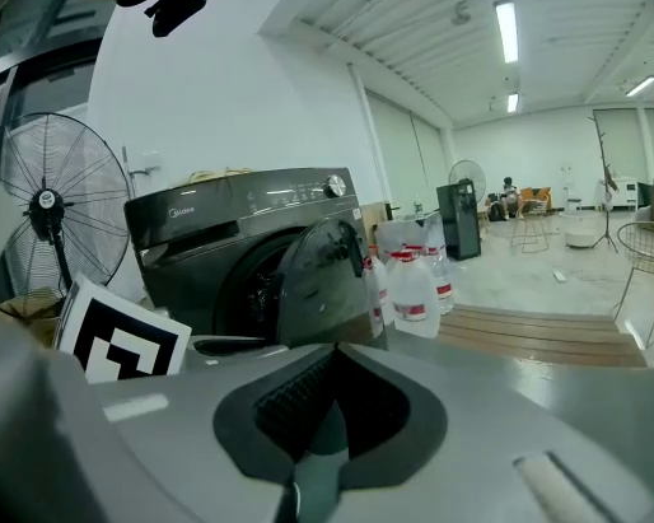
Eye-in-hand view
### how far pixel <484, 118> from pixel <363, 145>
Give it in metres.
approx. 4.631 m

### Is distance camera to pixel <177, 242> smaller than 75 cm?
yes

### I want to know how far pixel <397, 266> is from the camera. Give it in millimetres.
approx. 991 mm

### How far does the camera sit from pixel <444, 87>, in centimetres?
approx. 232.7 cm

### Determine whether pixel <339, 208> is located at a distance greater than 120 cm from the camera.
no

